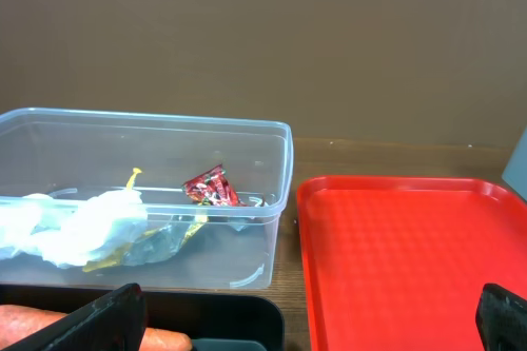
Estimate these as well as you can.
1. Measure the sideways offset of the carrot at pixel (8, 322) from the jaws.
1) left 201 mm 2) right 201 mm
1) left 201 mm
2. Along the approach direction, how far must the gripper still advance to reach the black tray at pixel (231, 323)?
1) 115 mm 2) 205 mm
1) 115 mm
3. From the camera's perspective on the wrist, up or down to point at the carrot at pixel (8, 322)?
1) down 2) up
1) down
